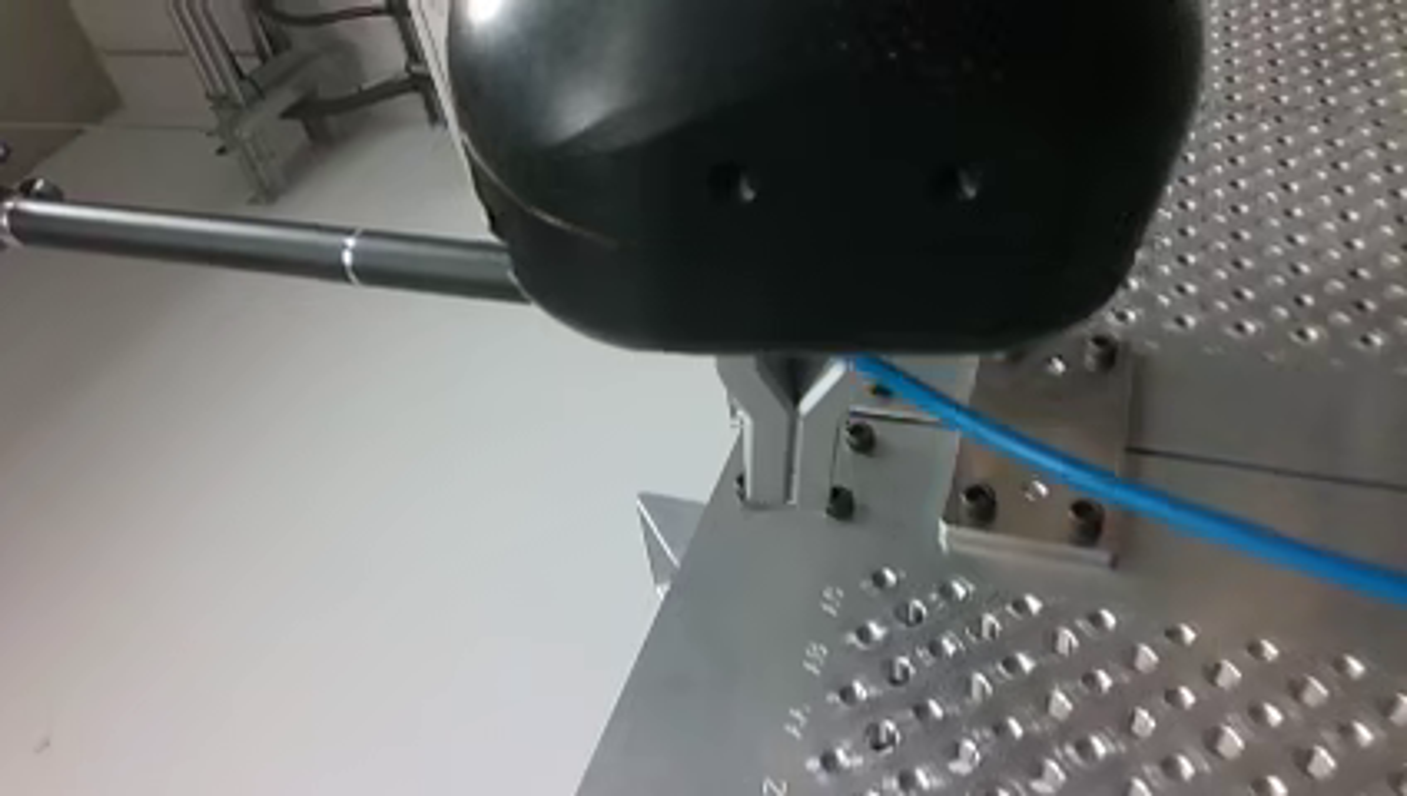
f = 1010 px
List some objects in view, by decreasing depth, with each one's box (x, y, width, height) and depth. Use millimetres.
1. black metal pole: [388, 0, 63, 126], 1988 mm
2. gray metal frame: [166, 0, 182, 202], 1881 mm
3. black screw: [1085, 332, 33, 39], 347 mm
4. metal mounting plate: [946, 335, 189, 229], 341 mm
5. black screw: [846, 421, 30, 33], 340 mm
6. black screw: [826, 484, 30, 37], 320 mm
7. black screw: [959, 484, 40, 43], 307 mm
8. black screw: [1069, 498, 36, 49], 294 mm

